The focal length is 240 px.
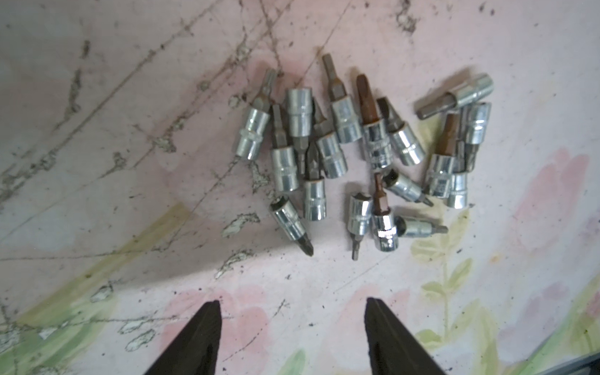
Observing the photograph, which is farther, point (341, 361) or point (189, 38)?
point (341, 361)

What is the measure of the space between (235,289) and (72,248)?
0.228ft

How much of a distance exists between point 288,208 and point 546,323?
249 millimetres

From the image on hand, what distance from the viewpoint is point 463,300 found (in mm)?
172

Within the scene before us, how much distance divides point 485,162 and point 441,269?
0.215ft

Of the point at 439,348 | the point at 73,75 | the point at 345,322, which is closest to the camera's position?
the point at 73,75

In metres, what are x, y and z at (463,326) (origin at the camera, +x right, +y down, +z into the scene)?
(0.117, 0.093, 0.181)

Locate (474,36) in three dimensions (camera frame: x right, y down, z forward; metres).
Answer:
(0.081, -0.066, 0.112)

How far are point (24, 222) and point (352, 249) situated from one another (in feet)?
0.461

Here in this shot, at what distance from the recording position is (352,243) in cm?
13.2

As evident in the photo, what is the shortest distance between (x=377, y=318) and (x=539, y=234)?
15.9cm

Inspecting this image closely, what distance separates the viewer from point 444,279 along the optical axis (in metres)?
0.160

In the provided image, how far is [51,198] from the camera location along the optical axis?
8.9cm

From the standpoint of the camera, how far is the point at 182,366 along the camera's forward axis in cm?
6.6

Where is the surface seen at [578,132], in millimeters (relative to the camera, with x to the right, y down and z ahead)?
(167, -31, 149)

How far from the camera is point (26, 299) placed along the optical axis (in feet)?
0.322

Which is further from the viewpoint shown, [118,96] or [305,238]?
[305,238]

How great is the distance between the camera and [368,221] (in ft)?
0.393

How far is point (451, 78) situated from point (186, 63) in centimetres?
11.8

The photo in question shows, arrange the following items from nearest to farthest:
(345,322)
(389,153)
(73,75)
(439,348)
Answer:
(73,75) < (389,153) < (345,322) < (439,348)

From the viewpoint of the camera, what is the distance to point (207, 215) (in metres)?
0.107

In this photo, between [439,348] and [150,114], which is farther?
[439,348]

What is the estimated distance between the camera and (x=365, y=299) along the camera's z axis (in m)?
0.148
